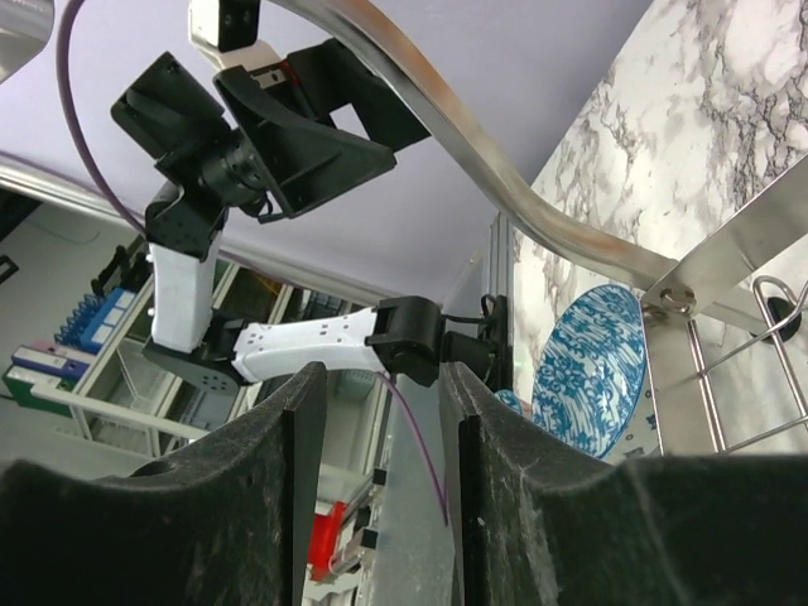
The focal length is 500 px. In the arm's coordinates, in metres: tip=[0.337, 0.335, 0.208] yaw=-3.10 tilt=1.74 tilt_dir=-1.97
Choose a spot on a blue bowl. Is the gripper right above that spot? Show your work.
Blue bowl: at (587, 384)
Spot straight below the gripper: right of the picture
Gap right in the picture ≈ -0.055 m
Gap up in the picture ≈ 0.169 m
Picture right, in the arm's axes = (cos(yaw), sin(yaw)) = (cos(-3.10), sin(-3.10)) = (-0.999, -0.042)
Picture up, in the arm's axes = (-sin(yaw), cos(yaw)) = (0.042, -0.999)
Move = gap right × picture right + gap up × picture up = -0.055 × (-0.999, -0.042) + 0.169 × (0.042, -0.999) = (0.062, -0.167) m
Goal = tip + move = (0.337, 0.335) + (0.062, -0.167) = (0.399, 0.168) m
Length of the move = √(0.062² + (-0.167)²) = 0.178 m
Lined up (within 0.02 m)? 0.178 ≥ 0.02, so no
